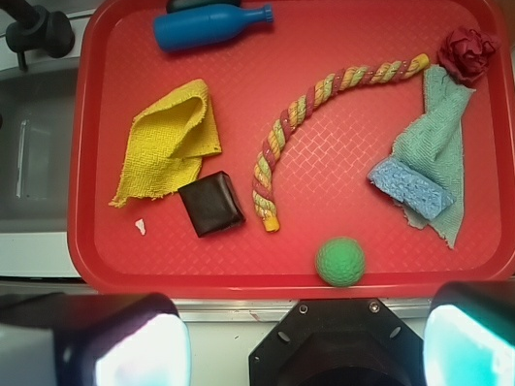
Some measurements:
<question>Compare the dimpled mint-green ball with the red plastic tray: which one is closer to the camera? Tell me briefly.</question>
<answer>the dimpled mint-green ball</answer>
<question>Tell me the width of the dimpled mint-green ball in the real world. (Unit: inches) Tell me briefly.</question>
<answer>It's about 1.5 inches across.</answer>
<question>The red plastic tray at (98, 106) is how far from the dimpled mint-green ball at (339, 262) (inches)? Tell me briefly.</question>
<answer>That's roughly 10.6 inches.</answer>
